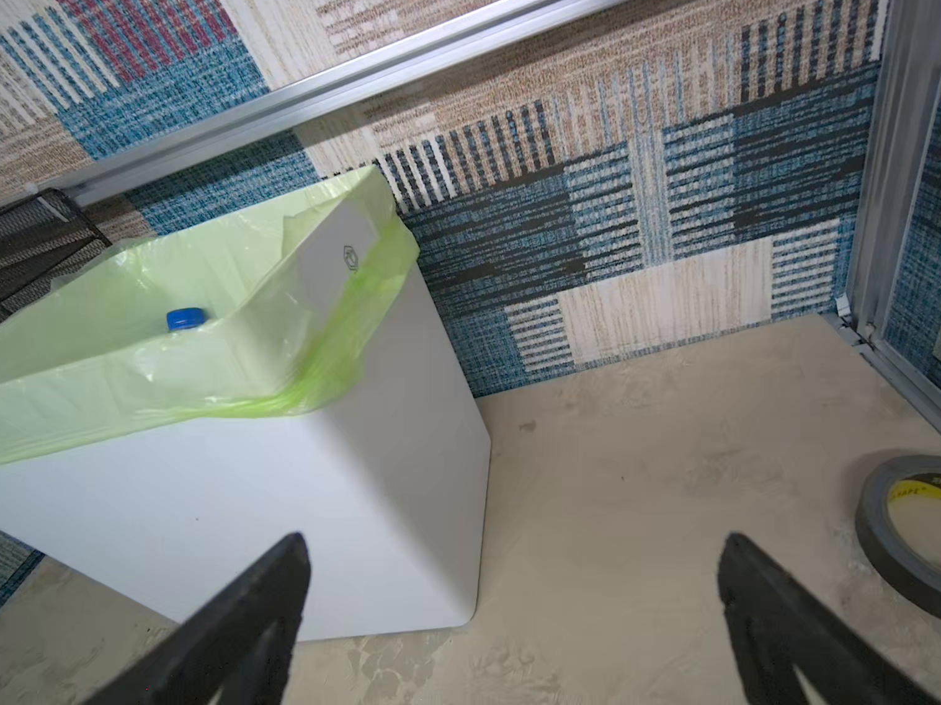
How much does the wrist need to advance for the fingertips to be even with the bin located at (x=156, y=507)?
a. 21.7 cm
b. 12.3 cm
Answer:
b
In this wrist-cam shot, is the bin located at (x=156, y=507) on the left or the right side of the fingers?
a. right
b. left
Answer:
b
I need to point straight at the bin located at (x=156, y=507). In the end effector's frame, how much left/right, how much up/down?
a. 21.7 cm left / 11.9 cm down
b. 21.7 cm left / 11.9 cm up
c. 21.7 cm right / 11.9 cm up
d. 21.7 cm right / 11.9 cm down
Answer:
a
